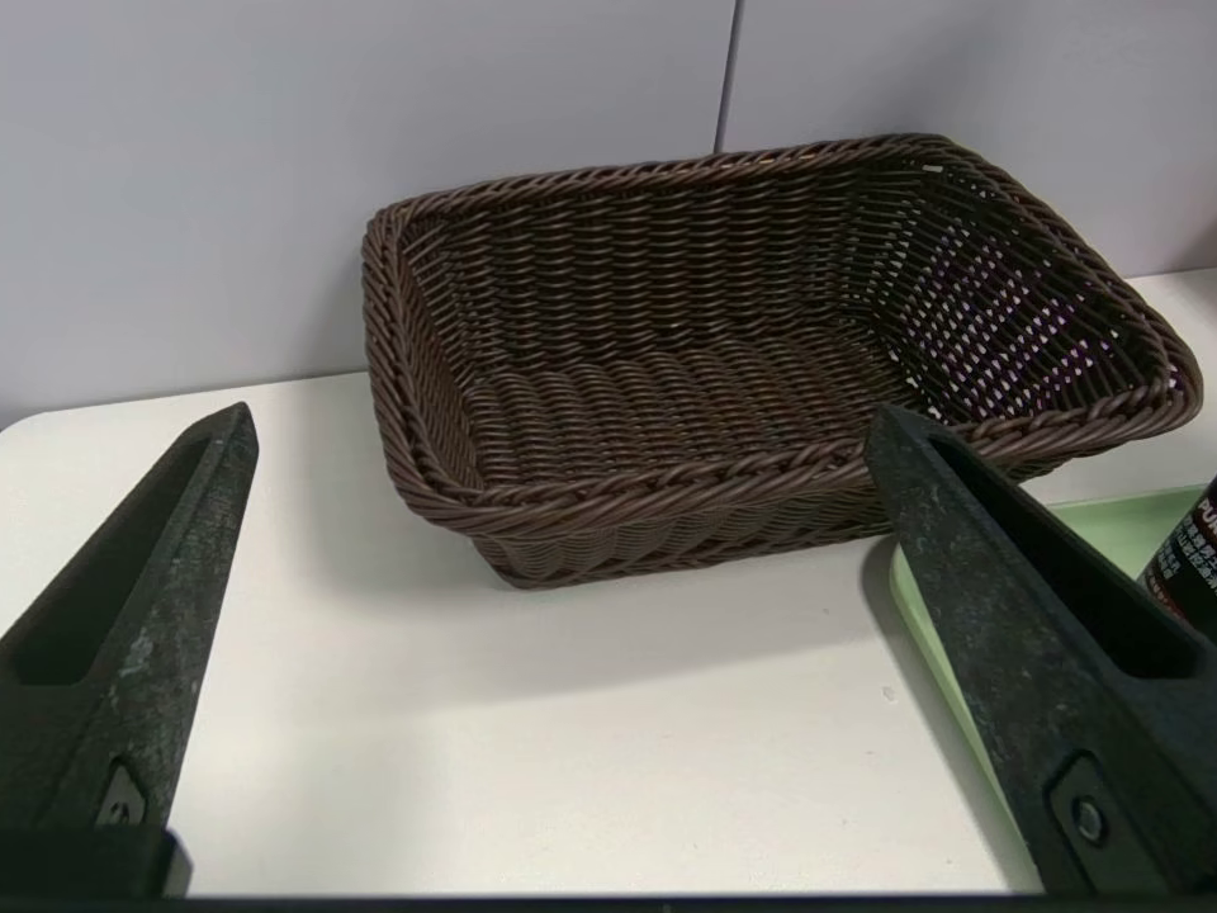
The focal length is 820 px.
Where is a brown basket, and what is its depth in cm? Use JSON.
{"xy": [649, 325], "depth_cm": 43.6}
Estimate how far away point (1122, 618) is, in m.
0.080
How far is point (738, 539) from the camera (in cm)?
34.7
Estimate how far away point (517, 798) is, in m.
0.299
